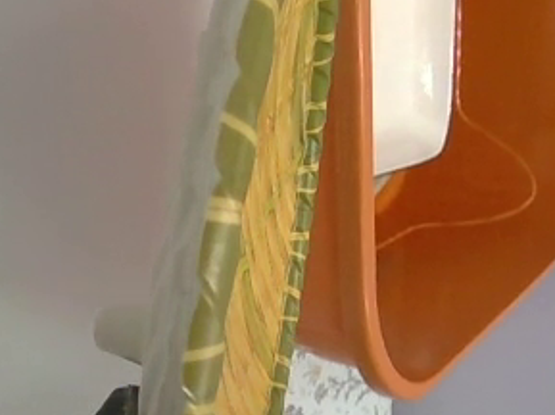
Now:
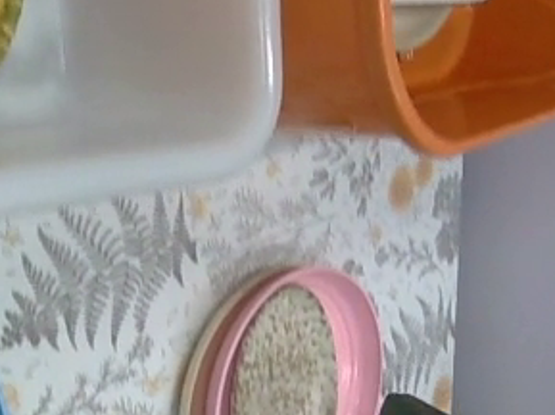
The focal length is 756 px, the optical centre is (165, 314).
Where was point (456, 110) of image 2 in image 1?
[412, 287]
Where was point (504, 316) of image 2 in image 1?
out of view
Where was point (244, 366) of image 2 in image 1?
out of view
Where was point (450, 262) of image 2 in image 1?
hidden
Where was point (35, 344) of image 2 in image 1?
out of view
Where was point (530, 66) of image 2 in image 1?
[476, 206]
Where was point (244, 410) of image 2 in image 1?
out of view
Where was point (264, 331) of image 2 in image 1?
out of view
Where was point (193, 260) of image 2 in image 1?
out of view
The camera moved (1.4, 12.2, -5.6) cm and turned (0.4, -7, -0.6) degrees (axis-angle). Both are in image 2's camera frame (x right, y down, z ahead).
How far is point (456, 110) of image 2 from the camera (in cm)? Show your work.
In image 1: (412, 287)
Lens distortion: small
Corrected for the turn = (412, 287) rotated by (-0.4, 7, 0.6) degrees = (519, 294)
Parallax in y = 294 - 110 = 184 px
Pixels from centre = 294 - 314 = -20 px
Depth = (focal length · move down - pixels from centre · move ahead) / parallax = (756 · 12.2 - (-20) · (-5.6)) / 184 = (9223.2 - 112) / 184 = 9111.2 / 184 = 49.5 cm
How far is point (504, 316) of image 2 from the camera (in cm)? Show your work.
In image 1: out of view, so can't triangulate
Depth by eye ≈ 77.9 cm
